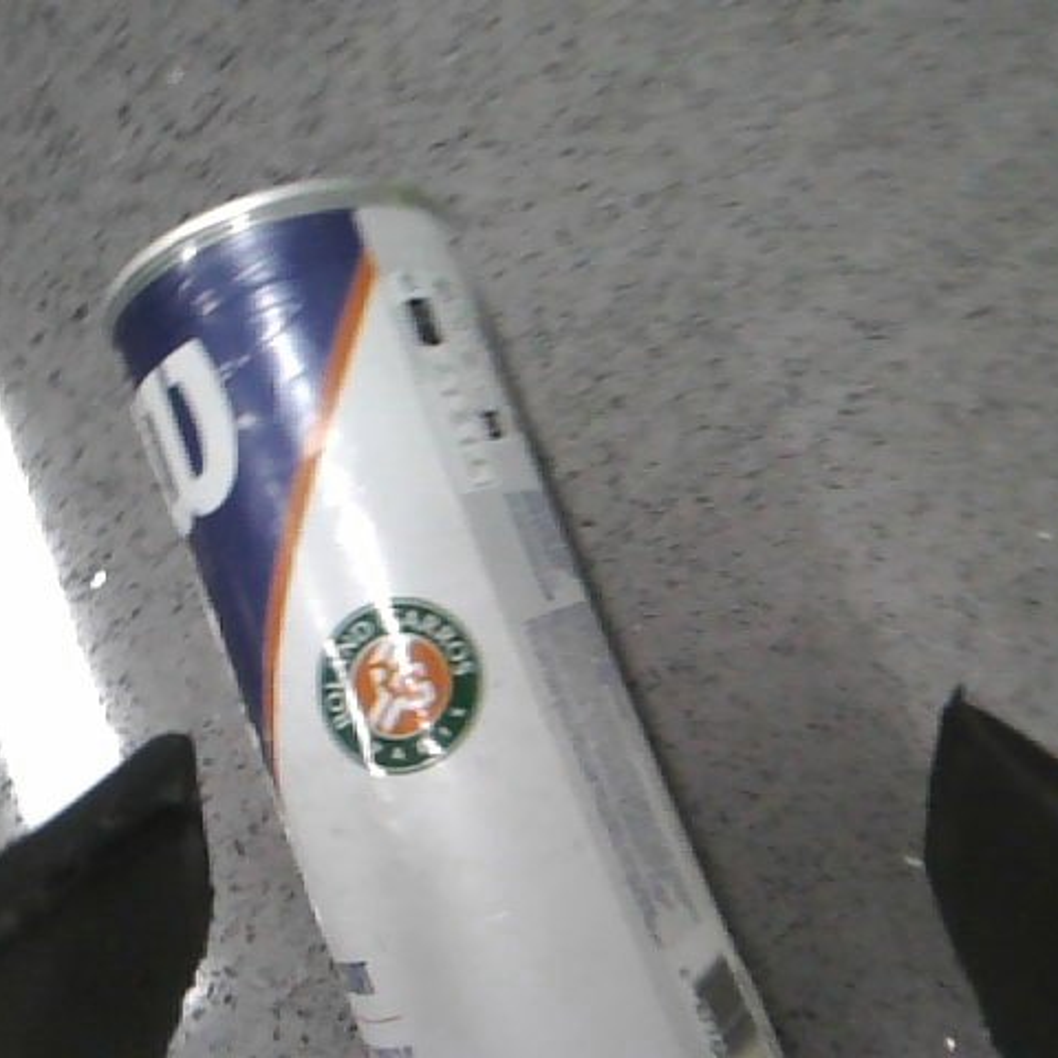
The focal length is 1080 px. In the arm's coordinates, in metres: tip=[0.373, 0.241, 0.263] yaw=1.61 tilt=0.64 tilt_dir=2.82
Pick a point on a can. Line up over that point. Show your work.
Can: pixel (508, 893)
Going straight down, the gripper lands at: (463, 788)
Offset right in the picture ~ 0.008 m
Offset up in the picture ~ -0.018 m
Picture right, in the arm's axes = (cos(yaw), sin(yaw)) = (cos(1.61), sin(1.61)) = (-0.039, 0.999)
Picture up, in the arm's axes = (-sin(yaw), cos(yaw)) = (-0.999, -0.039)
Move = offset right * picture right + offset up * picture up = 0.008 * (-0.039, 0.999) + (-0.018) * (-0.999, -0.039) = (0.018, 0.009) m
Target = tip + move = (0.373, 0.241) + (0.018, 0.009) = (0.391, 0.250) m
Distance to move = sqrt(0.018**2 + 0.009**2) = 0.02012 m
Lined up before moving (within 0.02 m)? 0.02012 >= 0.02, so no
